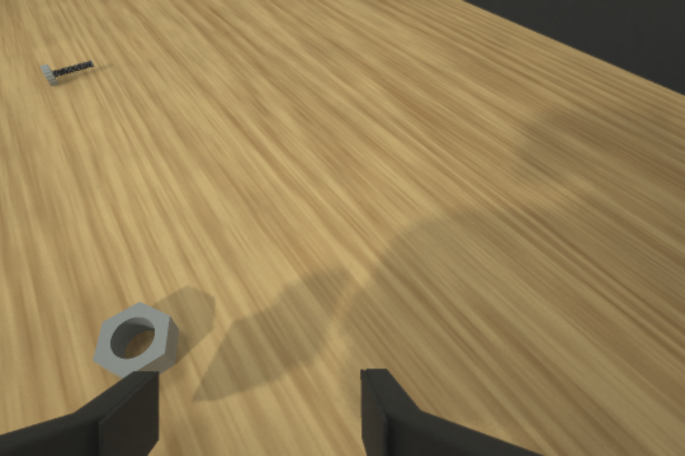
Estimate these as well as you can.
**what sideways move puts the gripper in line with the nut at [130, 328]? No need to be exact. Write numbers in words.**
Fifty-six millimetres left

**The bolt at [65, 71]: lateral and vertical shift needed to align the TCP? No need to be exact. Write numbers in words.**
One hundred sixty-three millimetres left / one hundred seventy-seven millimetres up

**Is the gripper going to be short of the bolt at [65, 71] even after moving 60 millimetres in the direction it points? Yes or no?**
Yes

